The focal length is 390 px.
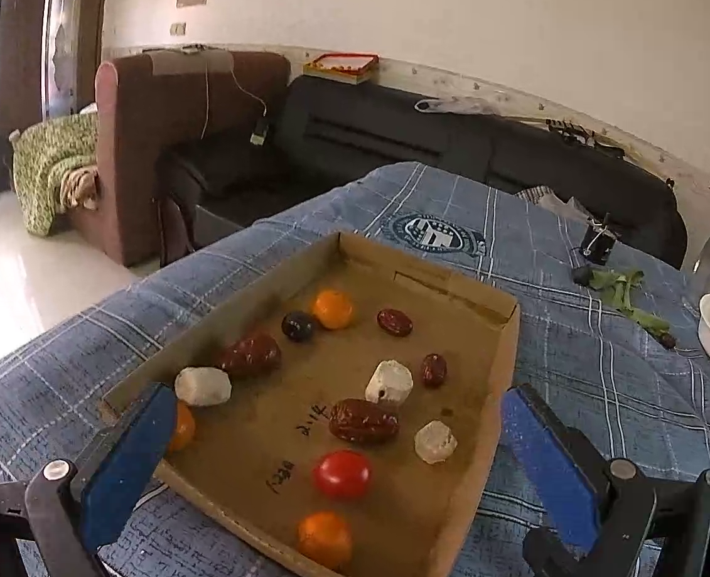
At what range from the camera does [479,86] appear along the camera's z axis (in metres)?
1.439

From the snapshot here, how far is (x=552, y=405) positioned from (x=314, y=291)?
0.796 feet

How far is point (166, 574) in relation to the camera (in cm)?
12.7

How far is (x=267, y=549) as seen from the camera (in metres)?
0.143

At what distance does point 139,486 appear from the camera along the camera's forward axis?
0.076 meters

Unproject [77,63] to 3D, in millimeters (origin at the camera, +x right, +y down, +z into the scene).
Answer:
(-2260, -1826, 2141)

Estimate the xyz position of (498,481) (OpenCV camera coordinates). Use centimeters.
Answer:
(9.8, 13.2, 22.6)

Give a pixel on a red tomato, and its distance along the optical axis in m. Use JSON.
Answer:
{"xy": [341, 473], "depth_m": 0.191}

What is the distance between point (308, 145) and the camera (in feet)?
5.129

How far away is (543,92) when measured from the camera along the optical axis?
1328 millimetres

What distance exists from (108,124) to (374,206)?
1192 mm

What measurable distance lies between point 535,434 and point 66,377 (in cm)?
27.9

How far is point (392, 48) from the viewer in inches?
59.98

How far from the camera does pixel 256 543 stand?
0.146 m

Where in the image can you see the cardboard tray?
[504,345]

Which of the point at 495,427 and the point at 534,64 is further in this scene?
the point at 534,64

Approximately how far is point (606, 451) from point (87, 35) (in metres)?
3.719

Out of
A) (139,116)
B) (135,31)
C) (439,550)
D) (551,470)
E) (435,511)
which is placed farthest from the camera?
(135,31)

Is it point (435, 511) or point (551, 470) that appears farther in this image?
point (435, 511)
